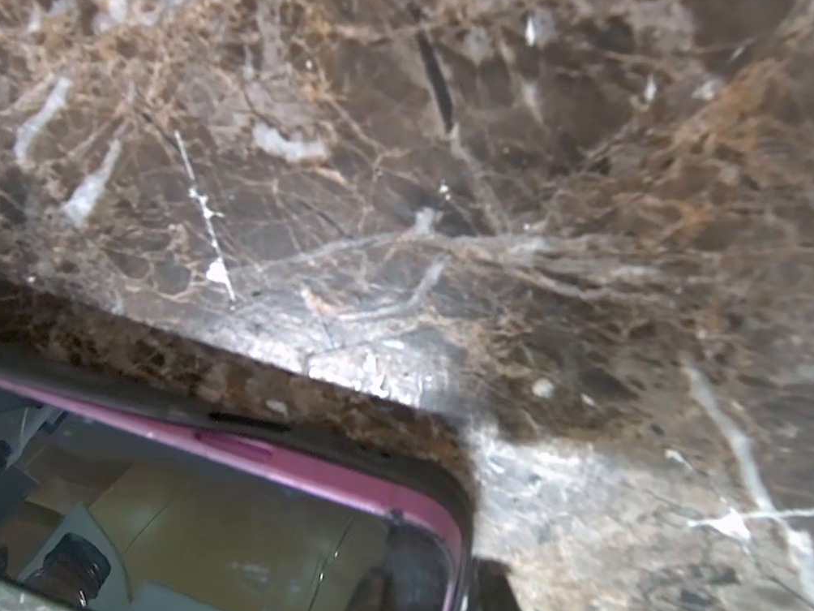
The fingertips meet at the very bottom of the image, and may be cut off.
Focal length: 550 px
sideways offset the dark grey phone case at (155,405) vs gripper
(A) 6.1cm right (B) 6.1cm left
B

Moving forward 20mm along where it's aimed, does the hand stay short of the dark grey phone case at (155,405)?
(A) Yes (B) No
A

